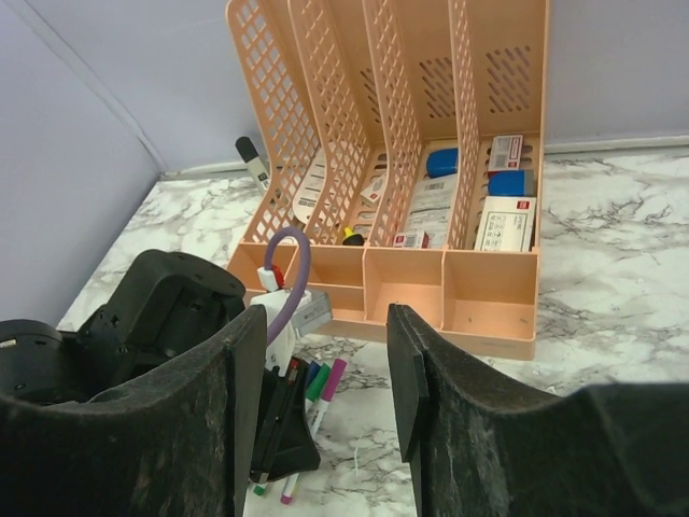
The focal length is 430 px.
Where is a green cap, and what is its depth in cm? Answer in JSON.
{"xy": [317, 385], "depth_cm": 44.5}
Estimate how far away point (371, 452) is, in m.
0.40
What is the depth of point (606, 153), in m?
0.52
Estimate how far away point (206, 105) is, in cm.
69.0
